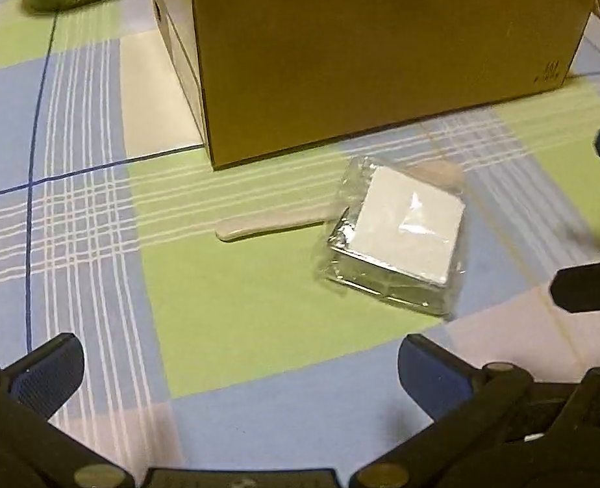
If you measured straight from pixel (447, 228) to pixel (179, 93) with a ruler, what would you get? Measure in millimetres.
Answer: Straight line: 228 millimetres.
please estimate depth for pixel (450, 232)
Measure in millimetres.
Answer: Approximately 249 millimetres.
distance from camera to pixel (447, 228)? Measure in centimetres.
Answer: That's 25.0 centimetres.
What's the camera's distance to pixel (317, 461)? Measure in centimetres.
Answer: The camera is 20.7 centimetres from pixel (317, 461).
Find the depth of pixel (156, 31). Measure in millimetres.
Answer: Its depth is about 406 millimetres.
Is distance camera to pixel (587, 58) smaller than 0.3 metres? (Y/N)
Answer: N
